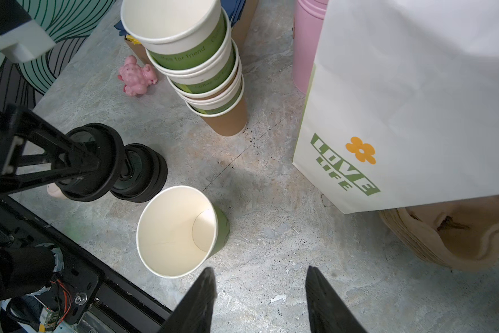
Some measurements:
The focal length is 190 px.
**Question:** Moving the round black plastic sip lid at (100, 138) horizontally to reach the top cup: right or left?
**Answer:** Right

**Question:** Lateral avoidance of the white paper bag at (417, 84): which direction should the gripper move?
**Answer:** Left

**Question:** From the top cup, which vertical direction in the image leads to the round black plastic sip lid? Say up or down.
**Answer:** Down

**Question:** Considering only the vertical axis of the image, is the top cup down or up from the white paper bag at (417, 84)?
**Answer:** Up

**Question:** The white paper bag at (417, 84) is staying where it is; to get the top cup there, must it go farther from the camera or closer to it?
**Answer:** Closer

**Question:** to bring the white paper bag at (417, 84) to the round black plastic sip lid, closer to camera or farther from camera?
**Answer:** Farther

